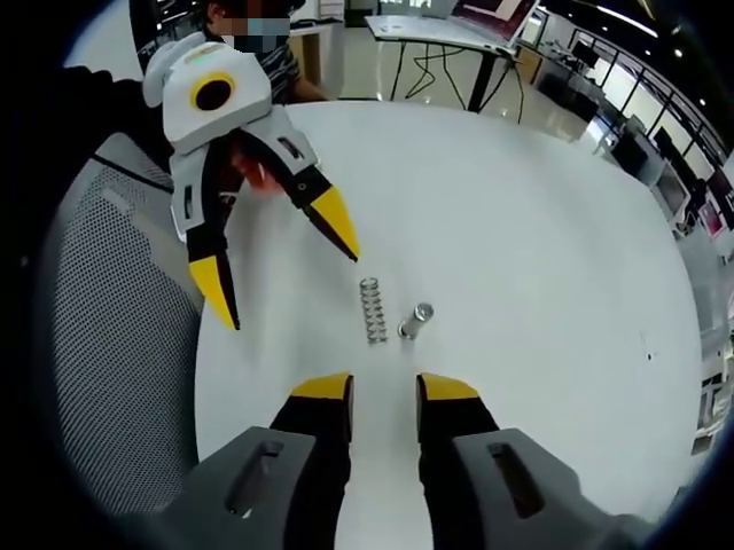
distance the surface at 257,369 to the surface at 296,371 - 3.4 cm
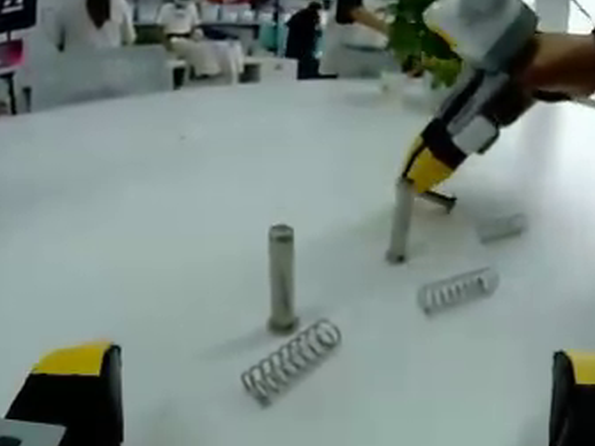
distance the surface at 124,144 to the surface at 510,397 - 56.0 cm
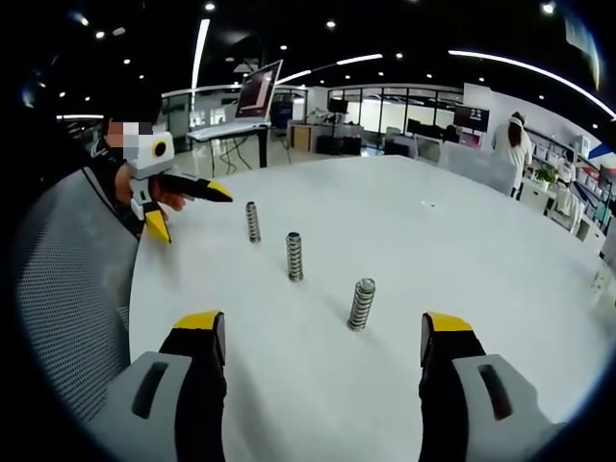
distance the surface at 341,335 to the surface at 235,340 - 9.6 cm
